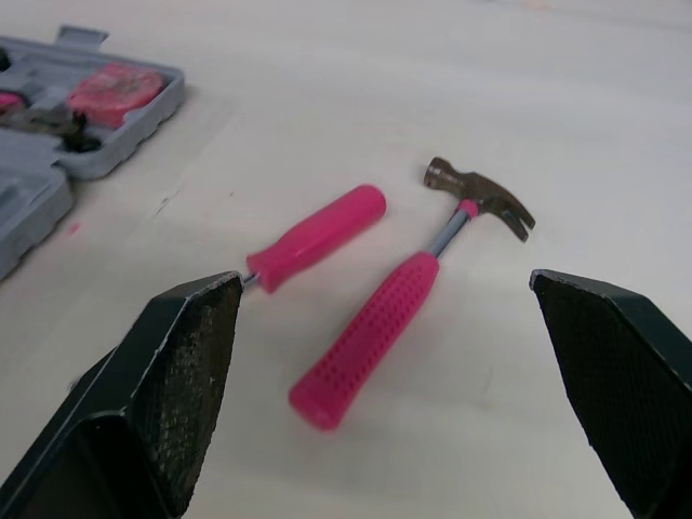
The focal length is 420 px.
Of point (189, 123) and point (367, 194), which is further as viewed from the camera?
point (189, 123)

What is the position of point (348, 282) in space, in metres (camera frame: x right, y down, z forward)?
(0.002, 0.013, 0.216)

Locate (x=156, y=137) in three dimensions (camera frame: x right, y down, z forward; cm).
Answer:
(-12.9, -8.3, 29.1)

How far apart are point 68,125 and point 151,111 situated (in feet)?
0.17

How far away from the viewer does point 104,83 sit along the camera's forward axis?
29.4 centimetres

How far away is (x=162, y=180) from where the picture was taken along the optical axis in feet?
0.86

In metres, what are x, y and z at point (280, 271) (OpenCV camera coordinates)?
(-0.031, 0.007, 0.208)

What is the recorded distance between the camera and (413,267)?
210 millimetres

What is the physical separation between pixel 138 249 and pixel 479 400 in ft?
0.60

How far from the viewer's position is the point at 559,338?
8.9cm

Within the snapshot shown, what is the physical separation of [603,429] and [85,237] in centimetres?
24.3

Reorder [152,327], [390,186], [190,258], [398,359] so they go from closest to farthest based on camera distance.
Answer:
[152,327]
[398,359]
[190,258]
[390,186]

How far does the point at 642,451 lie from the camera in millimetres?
64

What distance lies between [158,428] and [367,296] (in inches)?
6.10

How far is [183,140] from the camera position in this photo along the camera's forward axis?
0.29 m

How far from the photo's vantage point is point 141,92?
11.36 inches

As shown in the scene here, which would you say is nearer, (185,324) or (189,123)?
(185,324)

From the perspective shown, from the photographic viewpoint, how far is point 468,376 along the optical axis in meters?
0.18

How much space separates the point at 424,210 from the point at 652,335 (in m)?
0.20

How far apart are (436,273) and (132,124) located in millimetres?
207

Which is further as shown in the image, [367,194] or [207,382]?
[367,194]

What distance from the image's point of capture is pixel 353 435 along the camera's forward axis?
6.42 inches

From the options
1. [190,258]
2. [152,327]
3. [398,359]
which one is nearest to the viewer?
[152,327]
